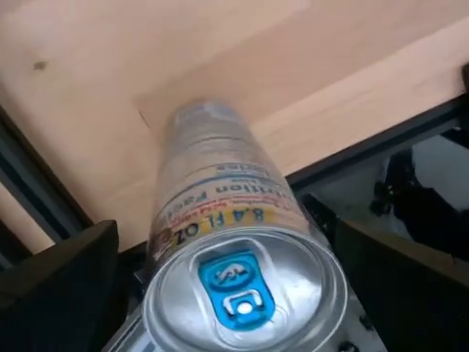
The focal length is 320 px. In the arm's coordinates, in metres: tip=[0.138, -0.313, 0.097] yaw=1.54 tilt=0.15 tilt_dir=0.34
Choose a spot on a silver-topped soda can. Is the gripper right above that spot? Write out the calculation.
Silver-topped soda can: at (246, 293)
Where the gripper would land: (225, 233)
Offset right in the picture ~ 0.001 m
Offset up in the picture ~ 0.005 m (measured in the arm's xy plane; from this camera angle, the point appears below the landing spot)
Picture right, in the arm's axes = (cos(yaw), sin(yaw)) = (cos(1.54), sin(1.54)) = (0.031, 1.000)
Picture up, in the arm's axes = (-sin(yaw), cos(yaw)) = (-1.000, 0.031)
Move = offset right * picture right + offset up * picture up = 0.001 * (0.031, 1.000) + 0.005 * (-1.000, 0.031) = (-0.005, 0.001) m
Goal = tip + move = (0.138, -0.313) + (-0.005, 0.001) = (0.133, -0.312) m
Distance to move = sqrt((-0.005)**2 + 0.001**2) = 0.005 m
Lined up (within 0.02 m)? 0.005 < 0.02, so yes
